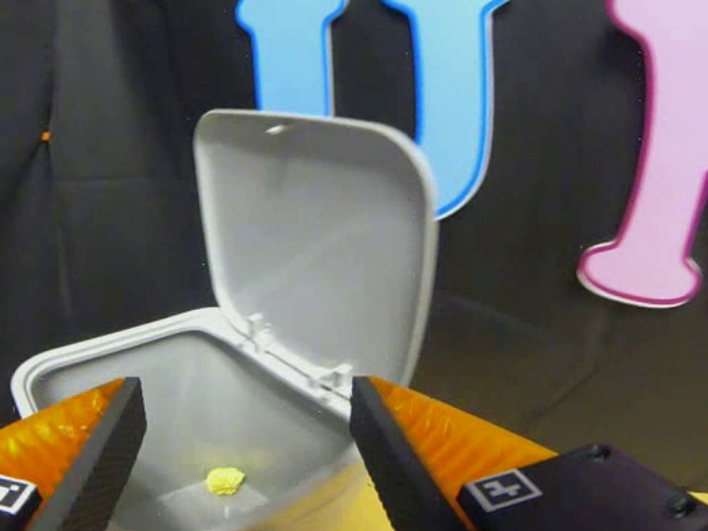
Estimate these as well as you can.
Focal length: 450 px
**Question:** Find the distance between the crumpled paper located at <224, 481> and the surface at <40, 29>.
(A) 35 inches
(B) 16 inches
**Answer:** (A)

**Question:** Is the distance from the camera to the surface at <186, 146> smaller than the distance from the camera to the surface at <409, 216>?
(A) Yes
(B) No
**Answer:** (B)

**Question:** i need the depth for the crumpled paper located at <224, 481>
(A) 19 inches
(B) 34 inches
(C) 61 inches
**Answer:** (A)

